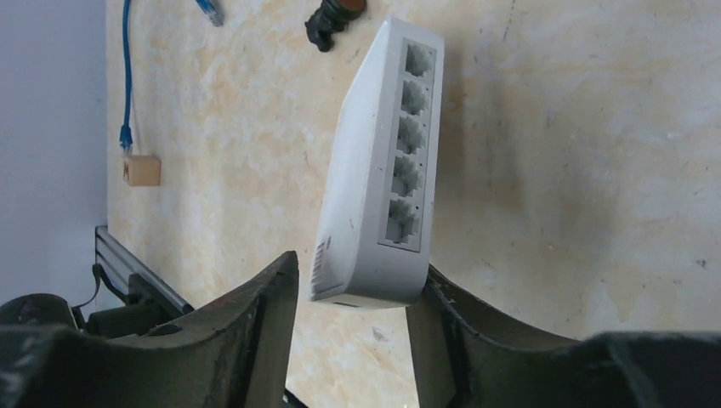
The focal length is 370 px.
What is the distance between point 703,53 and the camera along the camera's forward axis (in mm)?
110

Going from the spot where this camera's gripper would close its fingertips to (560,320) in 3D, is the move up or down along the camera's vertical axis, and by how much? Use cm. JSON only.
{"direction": "down", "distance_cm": 2.4}

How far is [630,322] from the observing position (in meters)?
0.125

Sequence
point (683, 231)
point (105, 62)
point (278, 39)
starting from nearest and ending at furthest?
point (683, 231) → point (278, 39) → point (105, 62)

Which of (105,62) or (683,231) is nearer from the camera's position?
(683,231)

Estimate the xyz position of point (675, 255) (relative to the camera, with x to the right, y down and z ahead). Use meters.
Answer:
(0.101, 0.016, 0.117)

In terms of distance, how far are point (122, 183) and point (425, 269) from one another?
0.545 meters

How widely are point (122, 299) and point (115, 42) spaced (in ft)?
1.197

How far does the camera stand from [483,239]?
160 millimetres

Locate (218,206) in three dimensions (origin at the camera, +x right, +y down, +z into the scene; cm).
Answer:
(-12.5, 0.0, 32.4)

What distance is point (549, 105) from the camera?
14.0 cm

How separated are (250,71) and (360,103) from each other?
6.85 inches

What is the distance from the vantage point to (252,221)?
0.942 ft

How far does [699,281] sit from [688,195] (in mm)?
27

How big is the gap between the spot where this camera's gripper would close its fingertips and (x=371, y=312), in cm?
7.1

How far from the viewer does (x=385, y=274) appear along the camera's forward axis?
0.105 meters

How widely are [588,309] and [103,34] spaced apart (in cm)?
72.7

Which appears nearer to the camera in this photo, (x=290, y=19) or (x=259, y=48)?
(x=290, y=19)

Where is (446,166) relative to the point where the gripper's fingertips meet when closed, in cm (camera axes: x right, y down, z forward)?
(4.4, -3.9, 2.2)

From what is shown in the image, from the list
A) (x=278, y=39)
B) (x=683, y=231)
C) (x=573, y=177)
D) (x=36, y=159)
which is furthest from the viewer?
(x=36, y=159)

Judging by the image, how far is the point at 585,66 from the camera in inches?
5.14

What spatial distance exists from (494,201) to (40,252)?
0.699 m

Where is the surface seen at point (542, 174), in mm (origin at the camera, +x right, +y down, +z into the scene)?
(71, -12, 143)

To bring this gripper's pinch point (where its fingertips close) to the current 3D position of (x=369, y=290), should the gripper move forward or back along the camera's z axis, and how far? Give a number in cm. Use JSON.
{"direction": "back", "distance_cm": 4.3}

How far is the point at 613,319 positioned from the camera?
129mm

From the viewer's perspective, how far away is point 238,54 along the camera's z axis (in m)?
0.289

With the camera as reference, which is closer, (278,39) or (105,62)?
(278,39)
